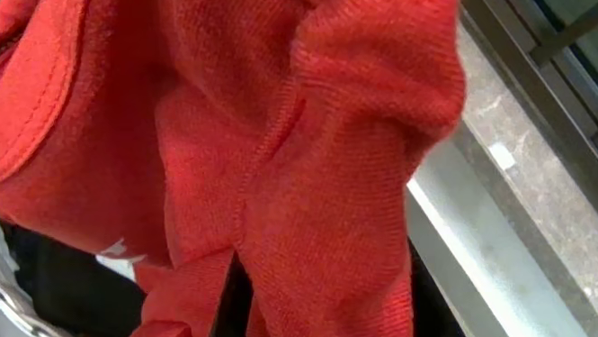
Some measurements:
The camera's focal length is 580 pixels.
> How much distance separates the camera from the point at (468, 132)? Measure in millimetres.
714
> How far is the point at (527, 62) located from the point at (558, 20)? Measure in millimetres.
66
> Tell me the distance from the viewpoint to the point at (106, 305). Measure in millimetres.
493
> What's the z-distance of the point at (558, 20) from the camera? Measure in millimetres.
719
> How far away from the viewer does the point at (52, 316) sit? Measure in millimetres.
477
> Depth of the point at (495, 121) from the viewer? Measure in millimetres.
713
